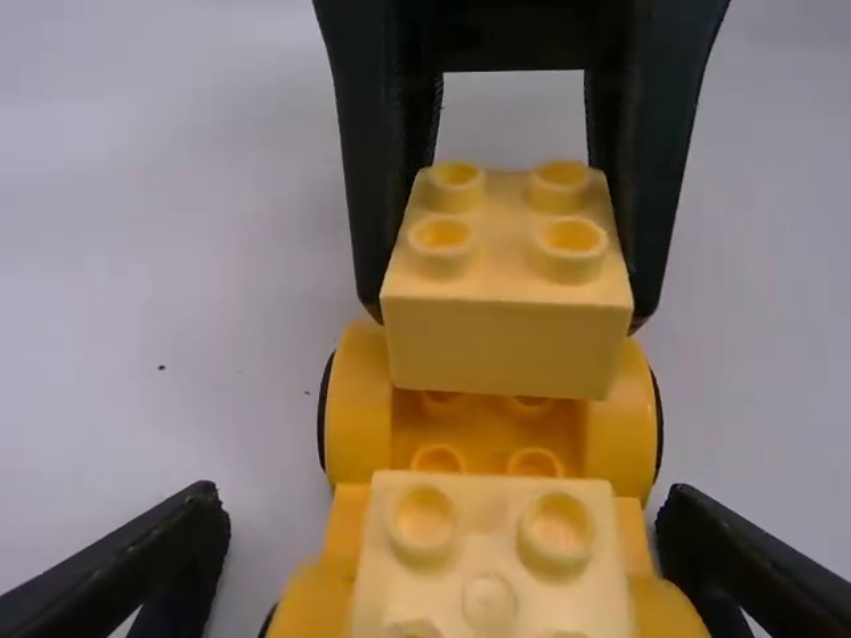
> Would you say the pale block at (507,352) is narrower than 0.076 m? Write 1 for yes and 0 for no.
1
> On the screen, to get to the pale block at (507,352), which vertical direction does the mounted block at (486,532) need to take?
Up
